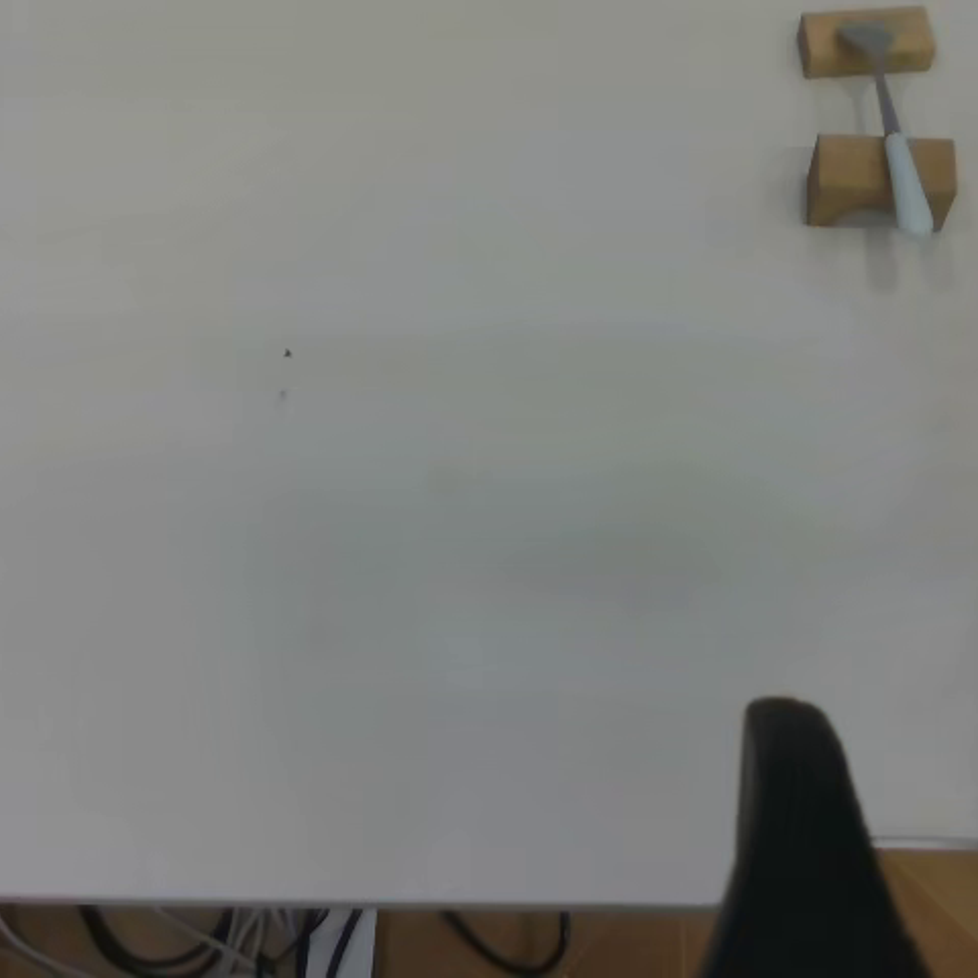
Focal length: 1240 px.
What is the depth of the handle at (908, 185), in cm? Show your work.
True span ≈ 4.6 cm
Edge pixels: (900, 133), (917, 234)
Span in pixels = √((917 − 900)² + (234 − 133)²) = 102 px
Depth = focal length × true span ÷ span in pixels = 1240 × 4.6 ÷ 102 = 55.9 cm
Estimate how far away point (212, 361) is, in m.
0.56
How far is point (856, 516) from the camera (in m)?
0.51
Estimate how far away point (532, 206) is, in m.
0.59
